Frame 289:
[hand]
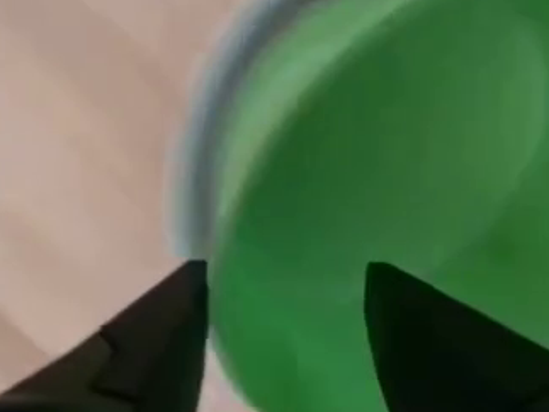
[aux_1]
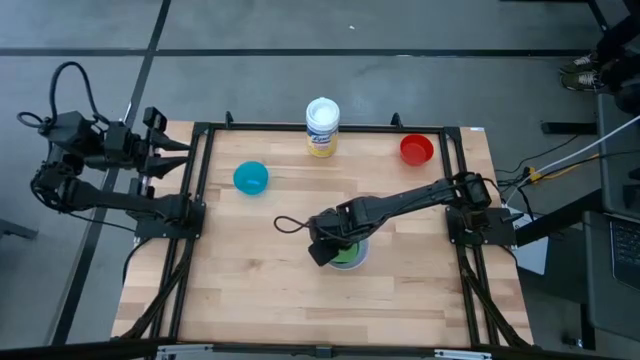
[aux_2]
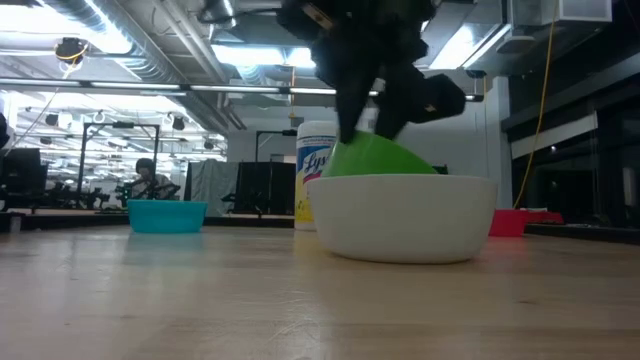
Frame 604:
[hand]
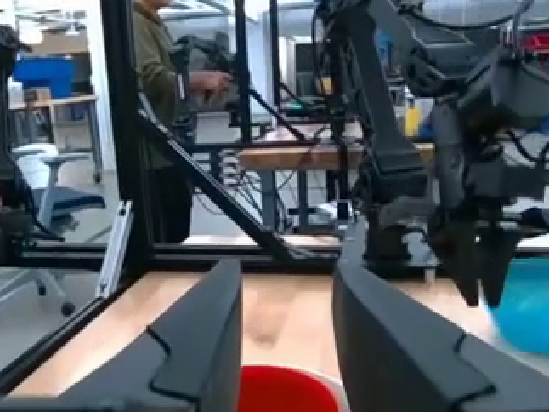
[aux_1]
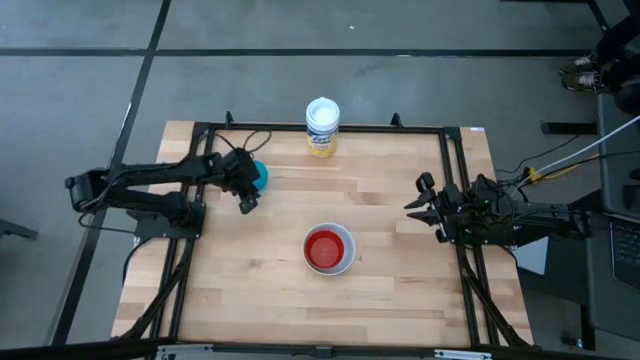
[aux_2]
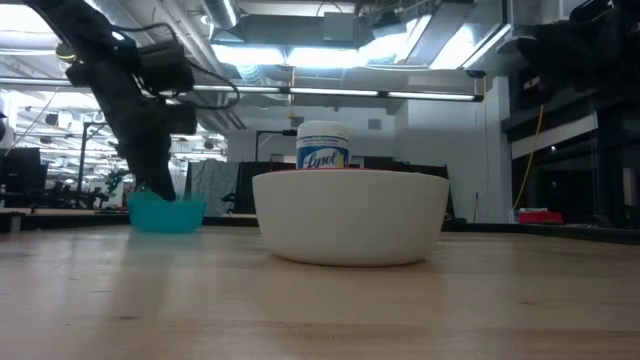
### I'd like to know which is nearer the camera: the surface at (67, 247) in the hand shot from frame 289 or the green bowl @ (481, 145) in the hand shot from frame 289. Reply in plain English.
Going with the green bowl @ (481, 145) in the hand shot from frame 289.

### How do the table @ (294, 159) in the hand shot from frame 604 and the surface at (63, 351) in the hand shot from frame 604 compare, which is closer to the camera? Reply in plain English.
The surface at (63, 351) in the hand shot from frame 604 is closest.

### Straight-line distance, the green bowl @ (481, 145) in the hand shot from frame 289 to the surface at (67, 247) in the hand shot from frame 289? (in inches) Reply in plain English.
That's roughly 6.3 in.

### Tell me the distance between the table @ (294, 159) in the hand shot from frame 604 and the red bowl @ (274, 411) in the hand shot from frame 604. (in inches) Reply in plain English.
They're about 63.4 in apart.

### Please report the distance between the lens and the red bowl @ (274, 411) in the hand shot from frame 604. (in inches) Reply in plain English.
About 14.8 in from the camera.

